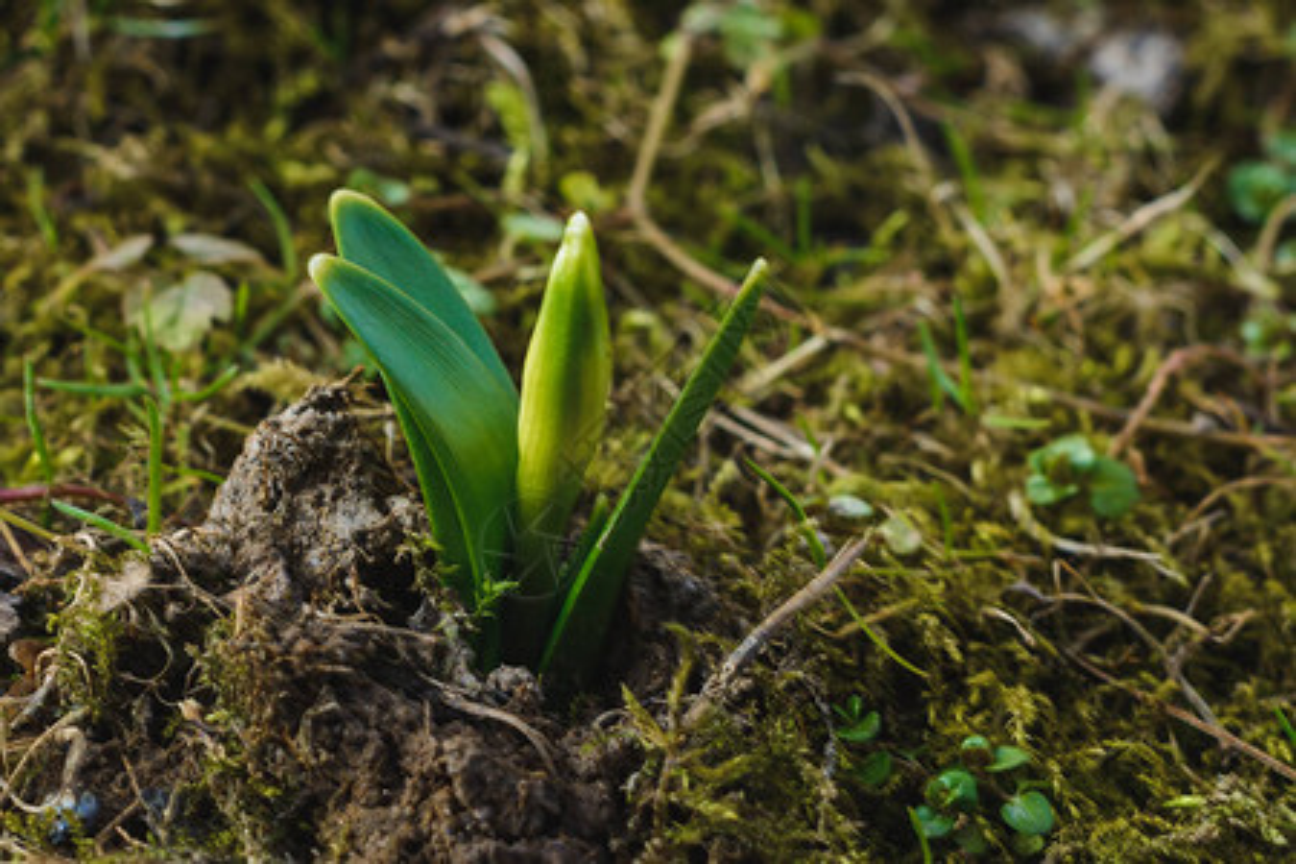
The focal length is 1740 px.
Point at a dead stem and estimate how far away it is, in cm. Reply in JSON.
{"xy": [773, 629], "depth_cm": 27.4}
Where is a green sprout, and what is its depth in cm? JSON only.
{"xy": [514, 433], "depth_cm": 27.1}
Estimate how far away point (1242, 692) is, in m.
0.318
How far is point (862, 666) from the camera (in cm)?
30.1
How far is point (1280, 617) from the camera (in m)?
0.333
